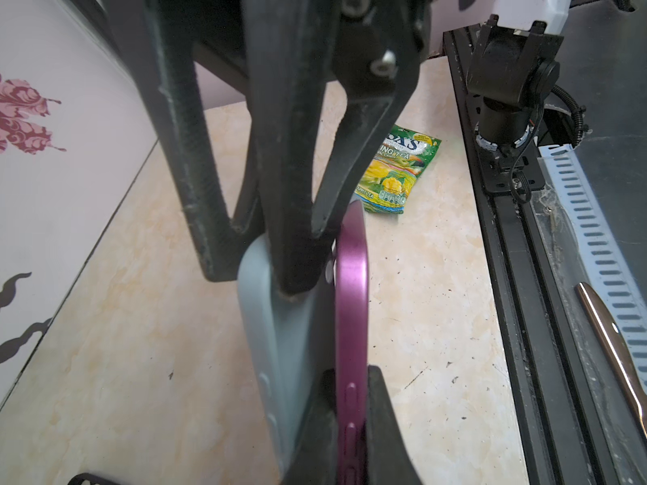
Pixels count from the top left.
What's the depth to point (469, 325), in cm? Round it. 29 centimeters
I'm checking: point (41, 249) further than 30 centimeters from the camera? yes
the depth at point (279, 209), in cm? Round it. 6 centimeters
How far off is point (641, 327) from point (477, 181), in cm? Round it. 22 centimeters
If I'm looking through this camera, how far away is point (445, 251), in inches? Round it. 13 inches
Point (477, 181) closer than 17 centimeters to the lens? no
